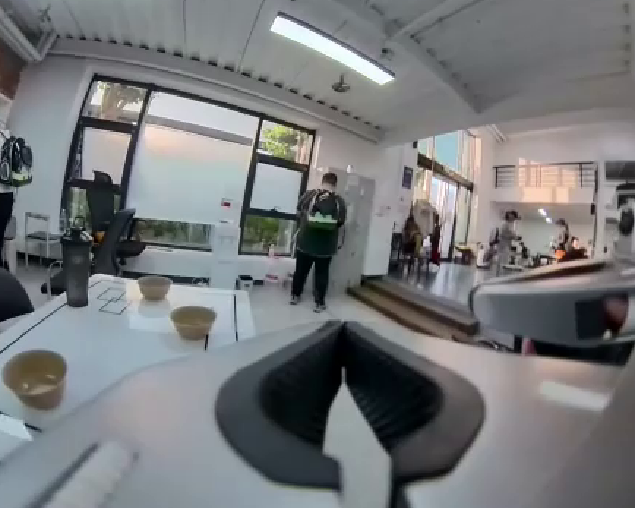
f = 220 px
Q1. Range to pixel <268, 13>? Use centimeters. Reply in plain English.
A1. The depth of pixel <268, 13> is 127.5cm.

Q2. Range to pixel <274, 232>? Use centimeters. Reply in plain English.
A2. The depth of pixel <274, 232> is 349.2cm.

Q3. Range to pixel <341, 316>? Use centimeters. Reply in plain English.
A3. The depth of pixel <341, 316> is 259.2cm.

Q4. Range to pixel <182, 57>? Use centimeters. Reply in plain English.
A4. The depth of pixel <182, 57> is 196.9cm.

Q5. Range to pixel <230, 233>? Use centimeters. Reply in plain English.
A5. The depth of pixel <230, 233> is 260.2cm.

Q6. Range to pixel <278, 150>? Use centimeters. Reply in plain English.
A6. The depth of pixel <278, 150> is 320.3cm.

